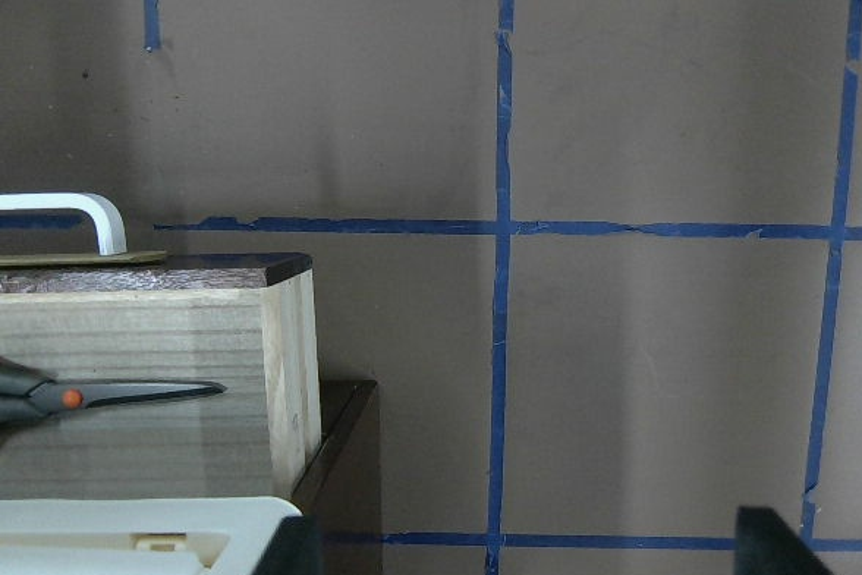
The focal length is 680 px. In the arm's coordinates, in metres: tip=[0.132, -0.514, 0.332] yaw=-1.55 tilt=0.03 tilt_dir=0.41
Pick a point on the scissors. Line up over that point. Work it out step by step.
Scissors: pixel (31, 393)
Spot straight below the gripper: (494, 319)
Gap right in the image ≈ -0.239 m
Gap up in the image ≈ -0.010 m
Image right, in the arm's axes = (cos(yaw), sin(yaw)) = (cos(-1.55), sin(-1.55)) = (0.021, -1.000)
Image up, in the arm's axes = (-sin(yaw), cos(yaw)) = (1.000, 0.021)
Move = gap right * image right + gap up * image up = -0.239 * (0.021, -1.000) + (-0.010) * (1.000, 0.021) = (-0.015, 0.239) m
Target = tip + move = (0.132, -0.514) + (-0.015, 0.239) = (0.117, -0.275) m
Length of the move = sqrt((-0.015)^2 + 0.239^2) = 0.239 m
Lined up before the move (within 0.02 m)? 0.239 >= 0.02, so no
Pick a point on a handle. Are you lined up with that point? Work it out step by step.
Handle: pixel (98, 207)
Spot straight below the gripper: (494, 319)
Gap right in the image ≈ -0.222 m
Gap up in the image ≈ 0.085 m
Image right, in the arm's axes = (cos(yaw), sin(yaw)) = (cos(-1.55), sin(-1.55)) = (0.021, -1.000)
Image up, in the arm's axes = (-sin(yaw), cos(yaw)) = (1.000, 0.021)
Move = gap right * image right + gap up * image up = -0.222 * (0.021, -1.000) + 0.085 * (1.000, 0.021) = (0.080, 0.224) m
Target = tip + move = (0.132, -0.514) + (0.080, 0.224) = (0.212, -0.290) m
Length of the move = sqrt(0.080^2 + 0.224^2) = 0.238 m
Lined up (within 0.02 m)? 0.238 >= 0.02, so no
